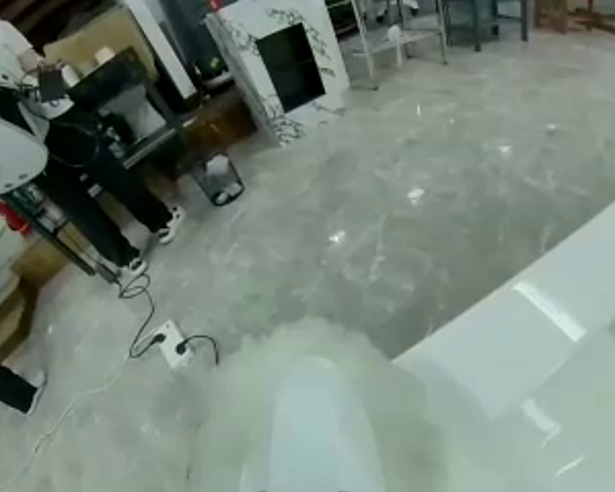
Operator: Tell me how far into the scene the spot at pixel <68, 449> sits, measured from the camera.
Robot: 34.3 in.
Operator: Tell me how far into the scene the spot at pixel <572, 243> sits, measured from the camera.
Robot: 8.8 in.
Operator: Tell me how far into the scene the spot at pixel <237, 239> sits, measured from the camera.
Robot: 54.2 in.
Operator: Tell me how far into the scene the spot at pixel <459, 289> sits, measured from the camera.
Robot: 33.5 in.
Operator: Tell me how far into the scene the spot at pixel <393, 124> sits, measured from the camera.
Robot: 66.3 in.
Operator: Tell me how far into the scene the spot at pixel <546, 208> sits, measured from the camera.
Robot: 38.3 in.
